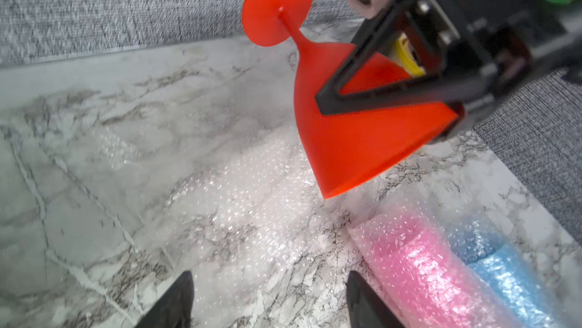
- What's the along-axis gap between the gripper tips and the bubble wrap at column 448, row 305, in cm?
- 8 cm
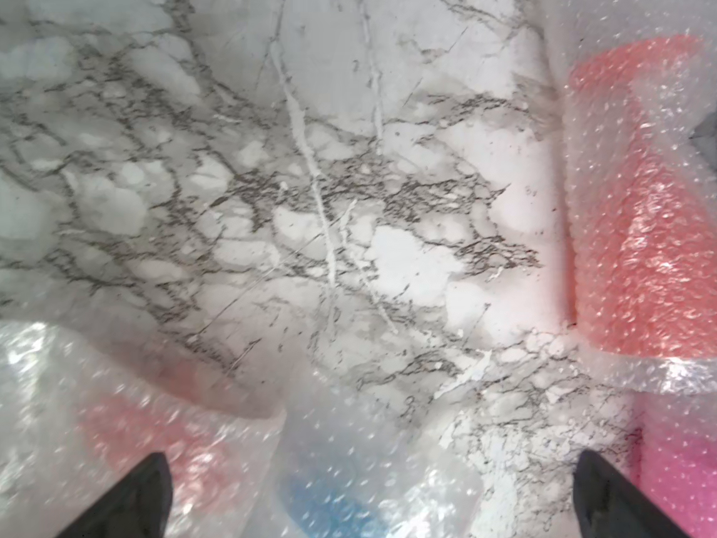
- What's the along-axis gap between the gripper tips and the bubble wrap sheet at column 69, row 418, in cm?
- 4 cm
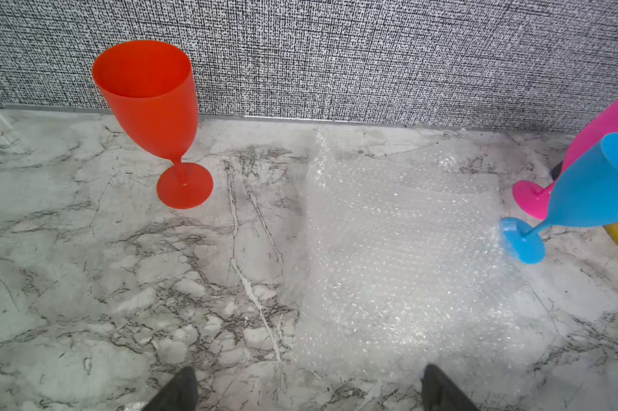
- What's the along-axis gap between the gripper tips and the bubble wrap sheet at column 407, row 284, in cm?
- 23 cm
